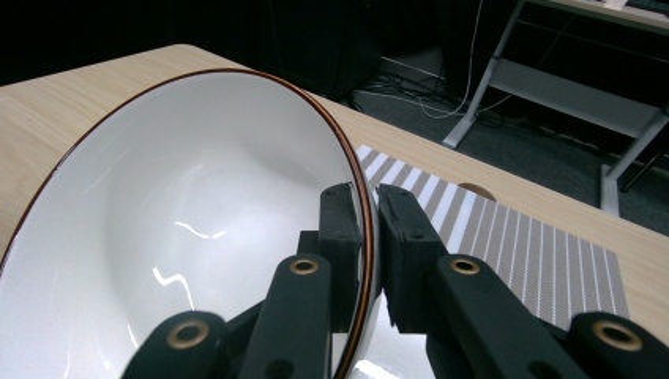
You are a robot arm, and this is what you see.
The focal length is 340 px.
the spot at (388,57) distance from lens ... 2.23 m.
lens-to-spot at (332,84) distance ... 1.71 m.
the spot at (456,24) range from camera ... 1.84 m.
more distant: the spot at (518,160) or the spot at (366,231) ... The spot at (518,160).
